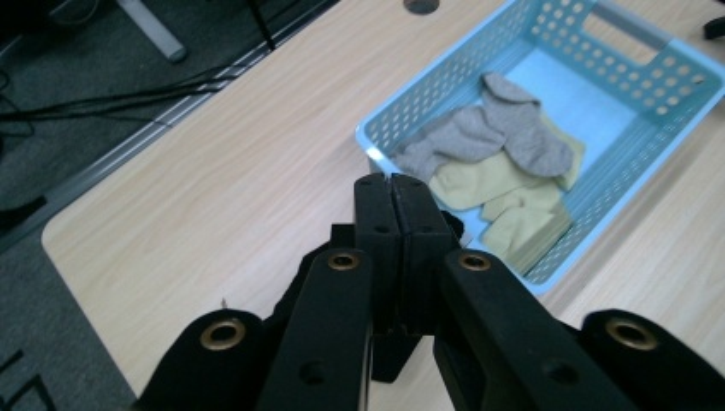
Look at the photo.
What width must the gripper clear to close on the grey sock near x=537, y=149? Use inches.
1.9

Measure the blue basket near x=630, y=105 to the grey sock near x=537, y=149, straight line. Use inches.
5.5

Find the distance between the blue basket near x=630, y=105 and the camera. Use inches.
16.6

